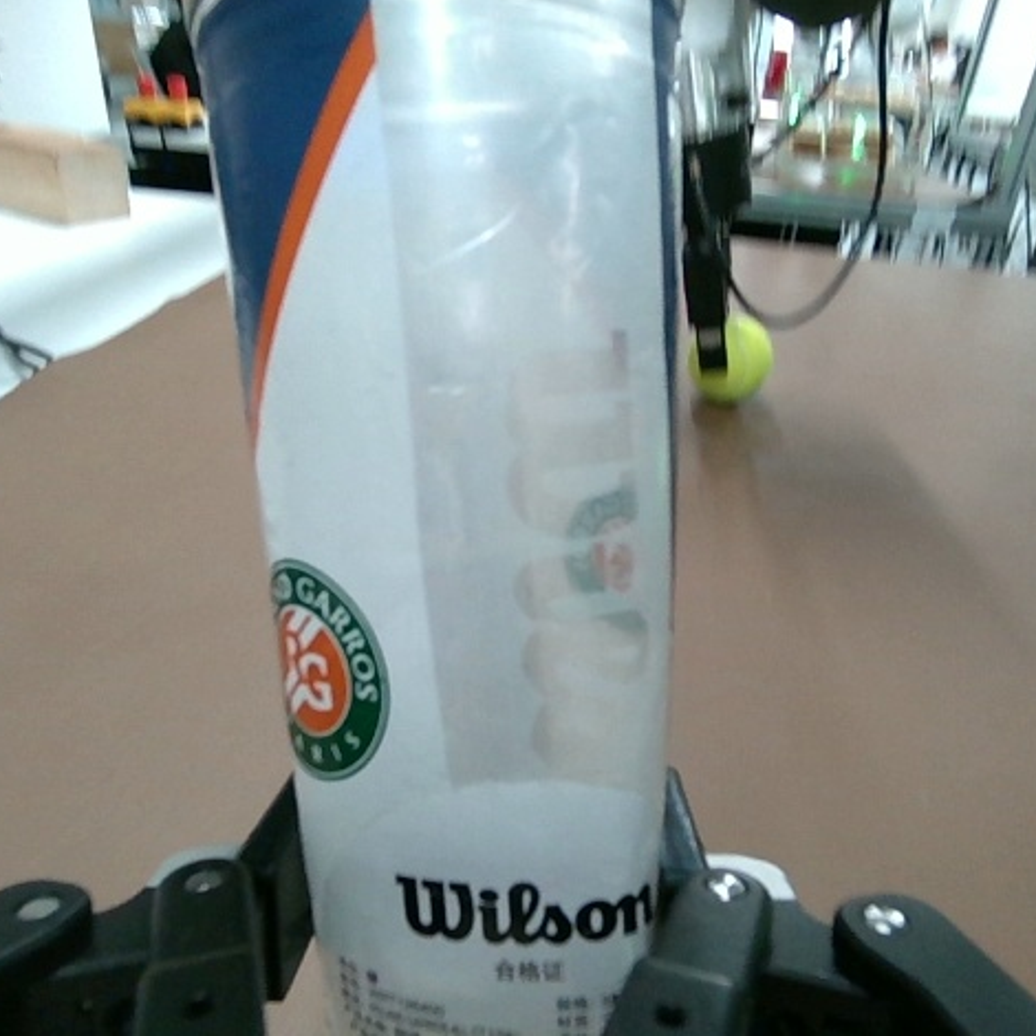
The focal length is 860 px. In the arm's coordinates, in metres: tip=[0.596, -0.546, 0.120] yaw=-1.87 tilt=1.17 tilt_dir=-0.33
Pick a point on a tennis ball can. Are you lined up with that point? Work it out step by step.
Tennis ball can: at (448, 155)
Spot straight below the gripper: (486, 839)
Offset right in the picture: about -0.008 m
Offset up in the picture: about -0.010 m, ignoring height (the point only appears above the landing spot because of the viewpoint)
Picture right, in the arm's axes = (cos(yaw), sin(yaw)) = (cos(-1.87), sin(-1.87)) = (-0.295, -0.956)
Picture up, in the arm's axes = (-sin(yaw), cos(yaw)) = (0.956, -0.295)
Move = offset right * picture right + offset up * picture up = -0.008 * (-0.295, -0.956) + (-0.010) * (0.956, -0.295) = (-0.007, 0.011) m
Goal = tip + move = (0.596, -0.546) + (-0.007, 0.011) = (0.589, -0.535) m
Distance to move = sqrt((-0.007)^2 + 0.011^2) = 0.013 m
Lined up (within 0.02 m)? 0.013 < 0.02, so yes
